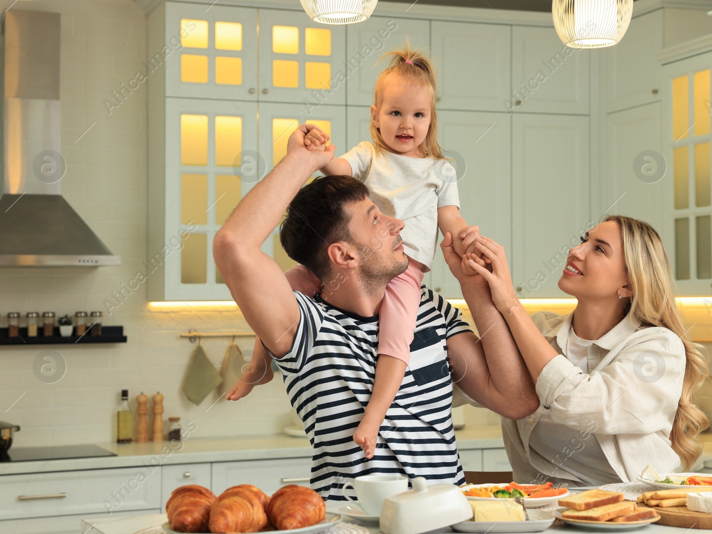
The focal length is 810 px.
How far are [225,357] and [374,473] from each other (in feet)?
8.09

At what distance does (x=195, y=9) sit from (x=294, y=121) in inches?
26.4

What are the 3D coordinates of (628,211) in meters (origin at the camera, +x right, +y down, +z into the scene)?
(1.38, -0.28, 4.11)

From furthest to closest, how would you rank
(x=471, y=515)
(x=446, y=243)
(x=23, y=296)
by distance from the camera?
1. (x=23, y=296)
2. (x=446, y=243)
3. (x=471, y=515)

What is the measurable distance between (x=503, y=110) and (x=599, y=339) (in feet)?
7.31

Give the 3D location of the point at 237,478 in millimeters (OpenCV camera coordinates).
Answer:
(-507, 903, 3453)

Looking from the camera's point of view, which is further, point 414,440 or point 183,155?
point 183,155

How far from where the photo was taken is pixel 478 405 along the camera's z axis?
77.3 inches

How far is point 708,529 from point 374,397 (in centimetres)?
63

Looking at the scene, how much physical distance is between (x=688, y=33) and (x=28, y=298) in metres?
3.42

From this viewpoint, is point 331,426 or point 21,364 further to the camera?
point 21,364

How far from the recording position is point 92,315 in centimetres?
379

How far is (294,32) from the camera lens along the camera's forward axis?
3797 millimetres

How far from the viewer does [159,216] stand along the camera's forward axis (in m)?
3.74

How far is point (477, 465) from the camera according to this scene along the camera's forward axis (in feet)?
12.3

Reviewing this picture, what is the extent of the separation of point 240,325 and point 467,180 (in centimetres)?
134

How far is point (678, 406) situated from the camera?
79.8 inches

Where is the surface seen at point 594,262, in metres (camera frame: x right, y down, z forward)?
(0.63, -0.01, 2.14)

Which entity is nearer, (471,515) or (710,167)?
(471,515)

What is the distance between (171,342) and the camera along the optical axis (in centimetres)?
397

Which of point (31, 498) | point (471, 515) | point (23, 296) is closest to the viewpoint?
point (471, 515)

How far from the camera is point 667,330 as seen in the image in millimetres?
2028

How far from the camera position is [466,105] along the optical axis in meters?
4.04
